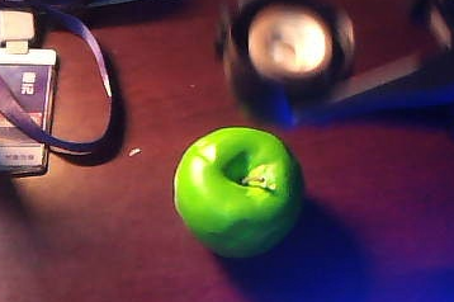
If the picture were reflected across its vertical centre line, is the purple lanyard then to the right or left of the cap @ (288, 48)?

right

Were the purple lanyard swapped with the apple, would the purple lanyard move toward the right side of the frame?

yes

First claim: the purple lanyard is nearer the camera than the cap @ (288, 48). Second claim: the cap @ (288, 48) is nearer the camera than the purple lanyard. Which is false, the second claim or the first claim?

the first claim

Under the convention that brightness falls off with distance from the lens in a depth image, which object shows up more brightly, the purple lanyard or the cap @ (288, 48)?

the cap

Working up from the photo's lower edge, would the purple lanyard be met sooner than the cap @ (288, 48)?

yes

